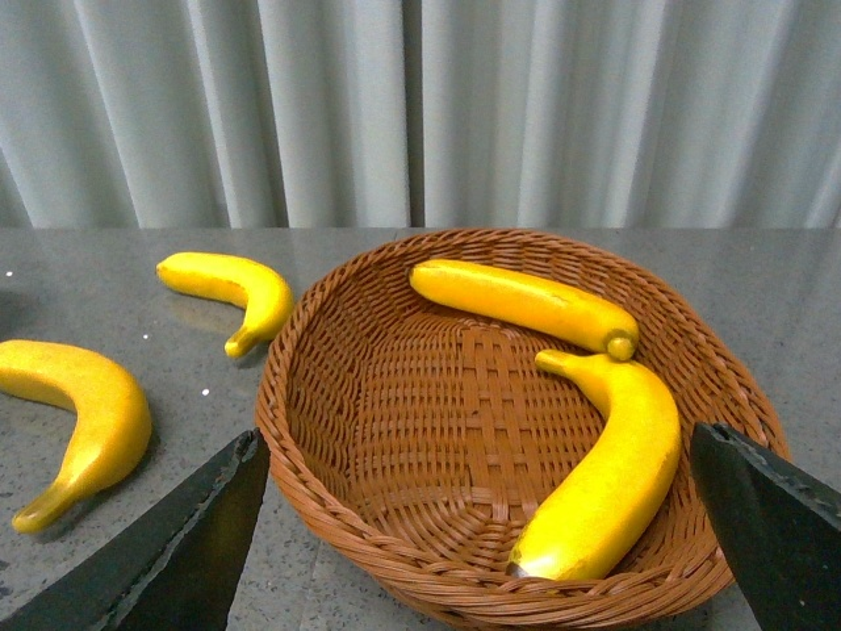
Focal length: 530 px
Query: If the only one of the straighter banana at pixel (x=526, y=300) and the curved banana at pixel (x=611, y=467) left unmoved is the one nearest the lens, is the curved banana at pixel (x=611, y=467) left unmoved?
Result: Yes.
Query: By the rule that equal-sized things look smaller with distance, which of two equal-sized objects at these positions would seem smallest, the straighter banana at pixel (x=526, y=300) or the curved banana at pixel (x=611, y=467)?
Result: The straighter banana.
